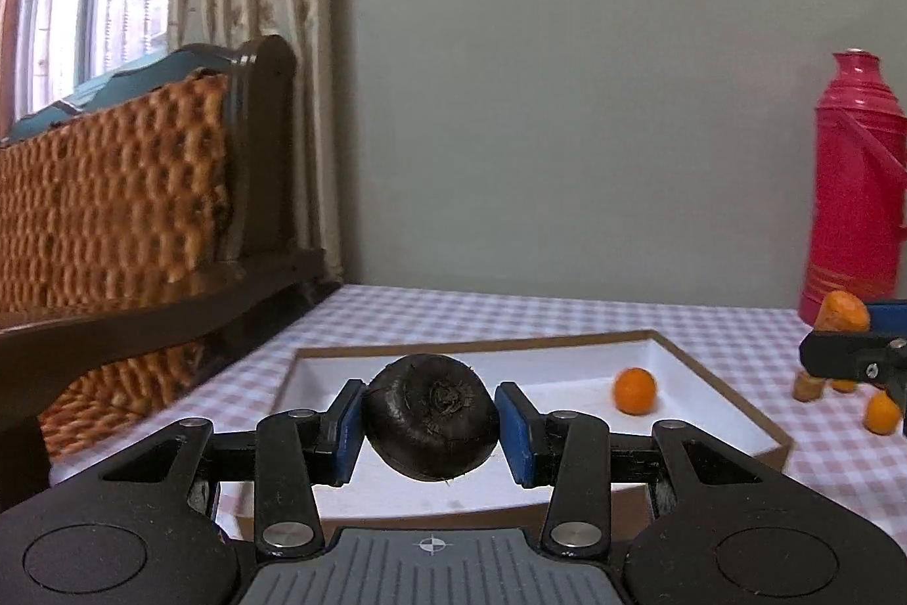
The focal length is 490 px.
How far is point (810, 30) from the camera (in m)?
0.490
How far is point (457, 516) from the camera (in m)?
0.209
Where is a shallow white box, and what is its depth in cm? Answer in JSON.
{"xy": [558, 373], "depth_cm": 42.1}
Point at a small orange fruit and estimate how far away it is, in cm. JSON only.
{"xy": [635, 385], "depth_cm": 35.9}
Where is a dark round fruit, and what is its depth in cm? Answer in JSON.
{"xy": [431, 418], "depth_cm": 13.1}
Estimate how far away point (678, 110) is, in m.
0.595
